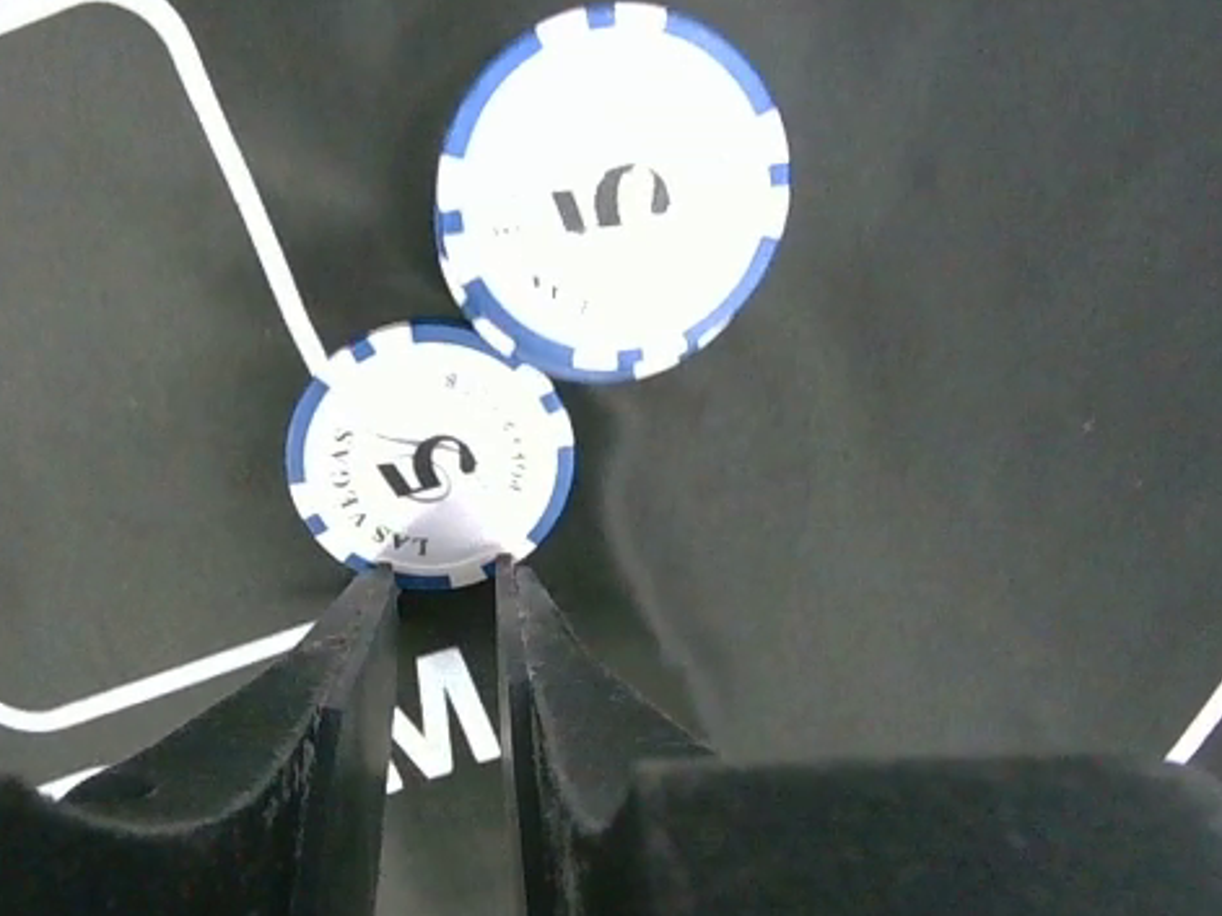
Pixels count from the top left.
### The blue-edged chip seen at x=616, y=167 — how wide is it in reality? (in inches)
about 1.6 in

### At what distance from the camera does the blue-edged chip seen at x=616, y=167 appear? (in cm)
about 11.4 cm

